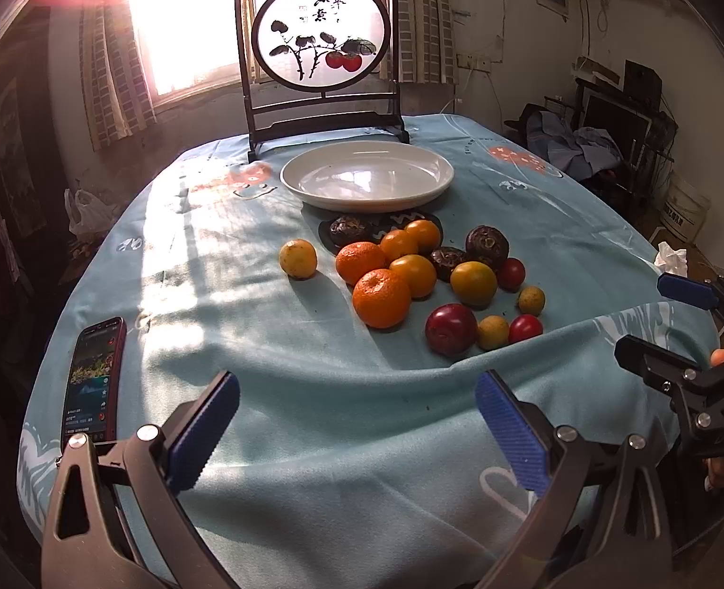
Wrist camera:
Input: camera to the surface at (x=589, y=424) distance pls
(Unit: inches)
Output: Its depth is about 5.5 in.
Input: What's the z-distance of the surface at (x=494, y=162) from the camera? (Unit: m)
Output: The camera is 0.486 m from the surface at (x=494, y=162).
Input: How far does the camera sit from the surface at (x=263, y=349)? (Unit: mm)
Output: About 219 mm.
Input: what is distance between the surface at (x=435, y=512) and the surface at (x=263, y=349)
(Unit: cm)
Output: roughly 17.0 cm
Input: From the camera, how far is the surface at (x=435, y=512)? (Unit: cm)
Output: Close to 11.7 cm.
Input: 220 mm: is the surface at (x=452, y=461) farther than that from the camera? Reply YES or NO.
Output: NO.
